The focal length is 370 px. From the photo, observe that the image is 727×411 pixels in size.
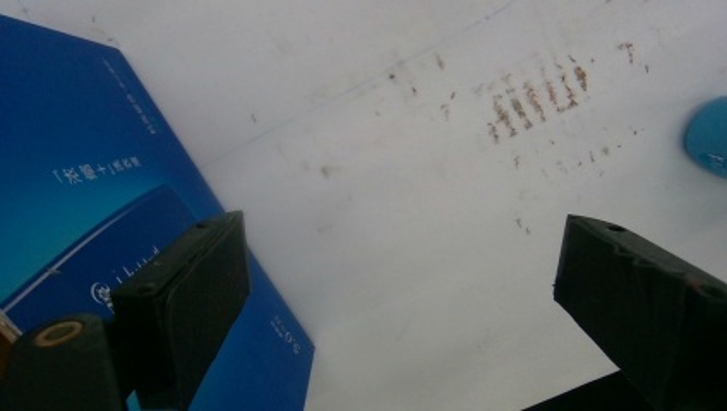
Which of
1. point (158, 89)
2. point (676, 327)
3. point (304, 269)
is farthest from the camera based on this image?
point (304, 269)

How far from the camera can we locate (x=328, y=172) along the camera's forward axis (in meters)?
0.26

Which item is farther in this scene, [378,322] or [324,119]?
[378,322]

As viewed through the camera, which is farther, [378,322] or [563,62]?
[378,322]

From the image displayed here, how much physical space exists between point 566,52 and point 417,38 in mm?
98

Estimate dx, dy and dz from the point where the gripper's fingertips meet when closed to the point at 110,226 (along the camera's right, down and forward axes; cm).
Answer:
(-11.4, 0.1, 3.8)

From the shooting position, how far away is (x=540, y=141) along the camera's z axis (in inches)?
10.07

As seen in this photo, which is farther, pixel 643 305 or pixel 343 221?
pixel 343 221

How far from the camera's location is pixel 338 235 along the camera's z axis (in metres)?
0.27

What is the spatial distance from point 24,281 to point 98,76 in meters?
0.13

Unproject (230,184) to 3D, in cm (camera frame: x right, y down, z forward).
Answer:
(-9.2, -1.5, 25.7)

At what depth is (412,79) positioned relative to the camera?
0.24 meters

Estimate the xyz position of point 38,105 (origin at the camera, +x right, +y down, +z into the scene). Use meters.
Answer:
(-0.130, -0.040, 0.148)

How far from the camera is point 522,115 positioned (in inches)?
9.86

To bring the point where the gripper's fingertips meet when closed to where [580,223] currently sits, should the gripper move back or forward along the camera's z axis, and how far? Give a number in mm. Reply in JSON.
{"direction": "back", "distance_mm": 26}

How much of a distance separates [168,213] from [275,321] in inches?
4.01

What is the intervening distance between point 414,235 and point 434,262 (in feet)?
0.09

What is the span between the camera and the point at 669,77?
0.25 m

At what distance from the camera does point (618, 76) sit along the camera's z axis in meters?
0.25

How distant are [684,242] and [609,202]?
7.2 centimetres

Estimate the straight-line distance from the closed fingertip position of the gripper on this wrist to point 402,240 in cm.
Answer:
16.1

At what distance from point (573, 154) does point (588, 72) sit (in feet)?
0.18

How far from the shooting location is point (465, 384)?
12.14 inches

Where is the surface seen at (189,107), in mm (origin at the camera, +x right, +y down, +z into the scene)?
(-114, -65, 242)

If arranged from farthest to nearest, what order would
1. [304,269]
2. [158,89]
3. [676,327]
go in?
1. [304,269]
2. [158,89]
3. [676,327]

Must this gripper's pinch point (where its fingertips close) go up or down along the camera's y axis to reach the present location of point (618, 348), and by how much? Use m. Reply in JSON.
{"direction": "down", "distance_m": 0.022}

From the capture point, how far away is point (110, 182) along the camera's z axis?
0.17 m
